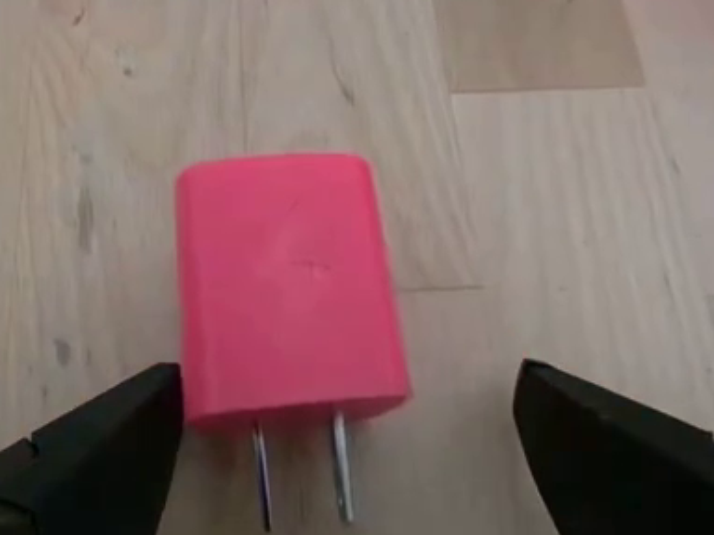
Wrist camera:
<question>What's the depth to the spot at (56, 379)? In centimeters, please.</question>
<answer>Approximately 10.5 centimetres</answer>
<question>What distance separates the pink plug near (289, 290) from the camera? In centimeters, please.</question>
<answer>Approximately 8.7 centimetres</answer>
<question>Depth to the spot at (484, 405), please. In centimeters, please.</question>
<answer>Approximately 11.6 centimetres</answer>
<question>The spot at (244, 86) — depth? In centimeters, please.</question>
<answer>Approximately 13.4 centimetres</answer>
